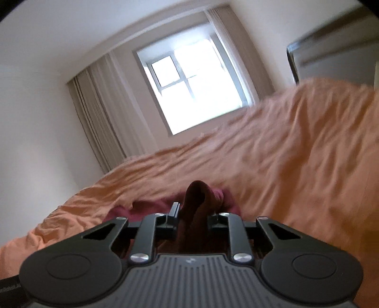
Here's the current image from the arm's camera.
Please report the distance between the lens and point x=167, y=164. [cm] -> 64.0
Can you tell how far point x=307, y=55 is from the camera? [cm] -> 107.9
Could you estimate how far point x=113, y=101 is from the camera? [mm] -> 2599
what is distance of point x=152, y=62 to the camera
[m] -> 3.093
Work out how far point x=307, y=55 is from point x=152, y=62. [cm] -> 291.8
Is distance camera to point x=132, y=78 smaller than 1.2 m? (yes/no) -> no
